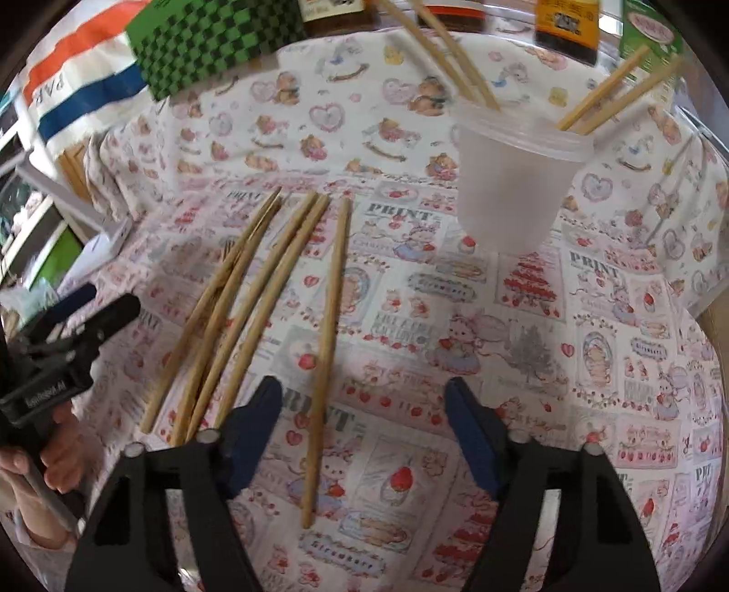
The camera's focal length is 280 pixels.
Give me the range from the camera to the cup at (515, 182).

About 0.132m.

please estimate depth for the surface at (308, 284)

About 0.186m.

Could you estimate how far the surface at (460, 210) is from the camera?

About 0.199m.

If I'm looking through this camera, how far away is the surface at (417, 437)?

About 0.125m.

